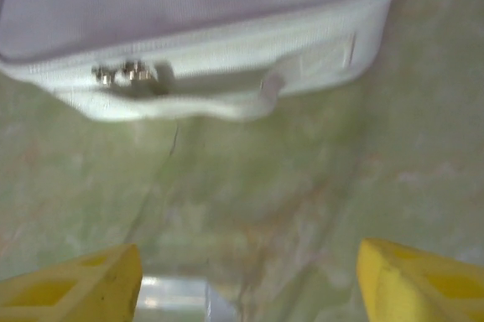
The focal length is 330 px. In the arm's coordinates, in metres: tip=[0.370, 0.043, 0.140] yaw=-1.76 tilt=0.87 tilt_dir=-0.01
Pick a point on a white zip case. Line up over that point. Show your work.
White zip case: pixel (200, 21)
Going straight down, the gripper lands at: (291, 265)
Offset right in the image ≈ -0.030 m
Offset up in the image ≈ 0.118 m
Image right, in the arm's axes = (cos(yaw), sin(yaw)) = (cos(-1.76), sin(-1.76)) = (-0.188, -0.982)
Image up, in the arm's axes = (-sin(yaw), cos(yaw)) = (0.982, -0.188)
Move = offset right · image right + offset up · image up = -0.030 · (-0.188, -0.982) + 0.118 · (0.982, -0.188) = (0.122, 0.007) m
Target = tip + move = (0.370, 0.043) + (0.122, 0.007) = (0.492, 0.050) m
Distance to move = √(0.122² + 0.007²) = 0.122 m
Lined up before the move (within 0.02 m)? 0.122 ≥ 0.02, so no
